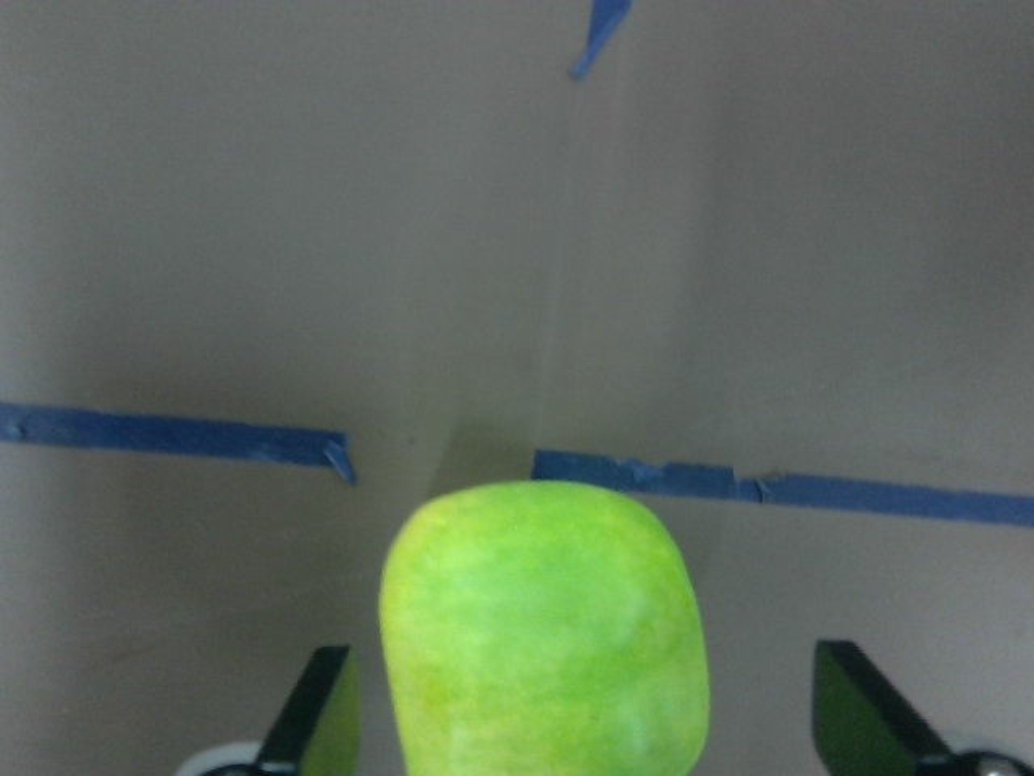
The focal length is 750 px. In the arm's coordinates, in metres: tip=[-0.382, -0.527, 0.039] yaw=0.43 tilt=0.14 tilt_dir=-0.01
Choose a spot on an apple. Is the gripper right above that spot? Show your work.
Apple: pixel (543, 637)
Where the gripper would land: (579, 659)
Gap right in the image ≈ -0.008 m
Gap up in the image ≈ 0.006 m
Image right, in the arm's axes = (cos(yaw), sin(yaw)) = (cos(0.43), sin(0.43)) = (0.909, 0.417)
Image up, in the arm's axes = (-sin(yaw), cos(yaw)) = (-0.417, 0.909)
Move = gap right × image right + gap up × image up = -0.008 × (0.909, 0.417) + 0.006 × (-0.417, 0.909) = (-0.010, 0.002) m
New position = tip + move = (-0.382, -0.527) + (-0.010, 0.002) = (-0.392, -0.525) m
Length of the move = √((-0.010)² + 0.002²) = 0.010 m
Lined up (within 0.02 m)? 0.010 < 0.02, so yes
